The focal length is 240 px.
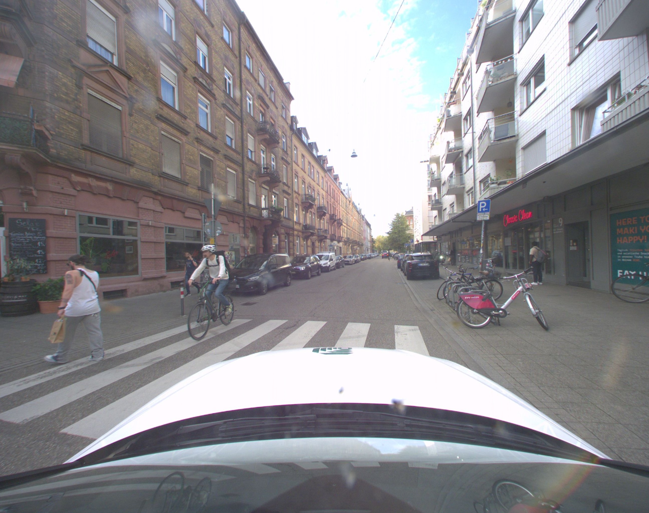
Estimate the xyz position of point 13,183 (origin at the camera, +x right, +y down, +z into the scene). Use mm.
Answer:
(-9147, -2031, 7037)

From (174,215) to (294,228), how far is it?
51.6 feet

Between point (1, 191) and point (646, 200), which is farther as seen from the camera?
point (1, 191)

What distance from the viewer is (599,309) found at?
5562 mm

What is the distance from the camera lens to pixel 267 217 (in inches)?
832

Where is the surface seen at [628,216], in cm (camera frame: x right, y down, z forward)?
(801, -103, 651)

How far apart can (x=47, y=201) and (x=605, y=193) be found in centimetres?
1670

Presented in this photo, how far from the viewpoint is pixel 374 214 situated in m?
40.9

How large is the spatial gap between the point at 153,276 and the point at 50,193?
4199mm

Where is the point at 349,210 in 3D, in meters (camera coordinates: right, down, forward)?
(5.66, -12.11, 66.46)

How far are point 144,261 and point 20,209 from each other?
3.69 m

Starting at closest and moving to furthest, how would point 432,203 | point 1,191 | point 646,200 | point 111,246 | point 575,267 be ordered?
point 646,200
point 1,191
point 575,267
point 111,246
point 432,203

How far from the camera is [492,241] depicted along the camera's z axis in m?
15.7

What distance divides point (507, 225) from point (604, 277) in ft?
19.9

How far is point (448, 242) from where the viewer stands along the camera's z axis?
85.8 ft

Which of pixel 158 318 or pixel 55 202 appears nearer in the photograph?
pixel 158 318

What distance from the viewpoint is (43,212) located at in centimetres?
731

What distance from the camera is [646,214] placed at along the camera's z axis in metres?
6.03

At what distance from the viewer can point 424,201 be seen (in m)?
44.5

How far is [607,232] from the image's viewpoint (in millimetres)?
7109

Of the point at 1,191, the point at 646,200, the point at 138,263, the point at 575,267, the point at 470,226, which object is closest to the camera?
the point at 646,200

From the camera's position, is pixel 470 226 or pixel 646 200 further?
pixel 470 226

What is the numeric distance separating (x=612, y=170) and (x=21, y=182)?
16767 millimetres
